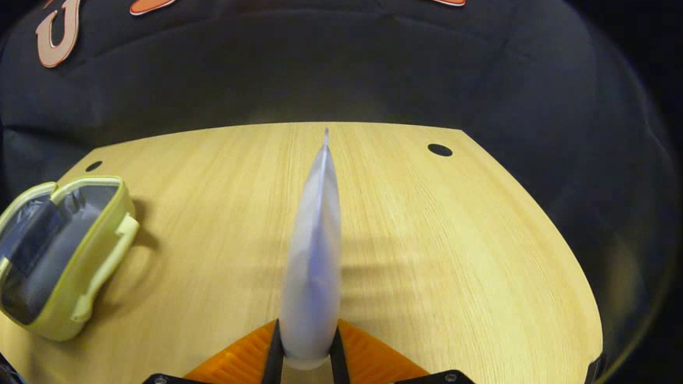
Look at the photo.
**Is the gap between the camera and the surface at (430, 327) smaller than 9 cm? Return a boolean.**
false

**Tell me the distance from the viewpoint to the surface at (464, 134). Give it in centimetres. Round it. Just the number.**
60

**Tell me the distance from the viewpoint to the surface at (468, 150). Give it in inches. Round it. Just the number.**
21

